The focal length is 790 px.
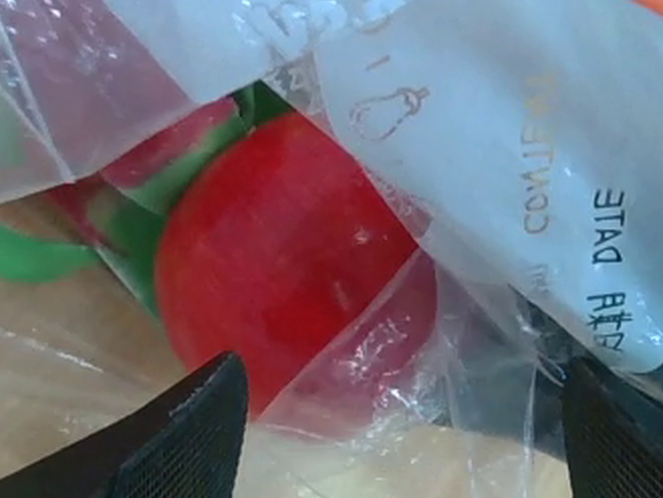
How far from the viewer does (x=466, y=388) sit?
190mm

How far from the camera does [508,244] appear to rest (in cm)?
12.3

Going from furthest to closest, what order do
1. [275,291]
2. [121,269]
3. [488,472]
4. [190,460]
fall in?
[488,472] > [121,269] > [275,291] > [190,460]

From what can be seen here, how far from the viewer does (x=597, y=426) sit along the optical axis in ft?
0.40

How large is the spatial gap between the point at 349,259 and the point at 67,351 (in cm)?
8.7

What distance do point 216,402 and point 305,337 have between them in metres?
0.04

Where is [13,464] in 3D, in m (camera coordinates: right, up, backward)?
(-0.080, -0.055, -0.204)

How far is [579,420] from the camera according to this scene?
0.13 meters

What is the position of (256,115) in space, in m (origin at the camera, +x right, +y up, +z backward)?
(-0.017, 0.032, -0.191)

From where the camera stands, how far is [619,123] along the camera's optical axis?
0.384ft

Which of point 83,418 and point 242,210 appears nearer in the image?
point 242,210

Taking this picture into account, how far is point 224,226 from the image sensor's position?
17.6cm

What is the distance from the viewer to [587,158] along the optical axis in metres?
0.12

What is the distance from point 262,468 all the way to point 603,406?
0.13m

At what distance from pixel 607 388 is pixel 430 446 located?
134mm

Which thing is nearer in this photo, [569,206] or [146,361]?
[569,206]

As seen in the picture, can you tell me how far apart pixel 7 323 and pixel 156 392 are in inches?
1.65

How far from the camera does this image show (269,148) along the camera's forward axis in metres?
0.18

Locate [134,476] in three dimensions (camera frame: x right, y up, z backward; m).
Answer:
(-0.023, -0.027, -0.094)

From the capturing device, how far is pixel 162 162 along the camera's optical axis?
186mm

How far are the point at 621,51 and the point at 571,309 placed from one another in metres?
0.04

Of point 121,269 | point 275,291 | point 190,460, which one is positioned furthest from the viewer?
point 121,269
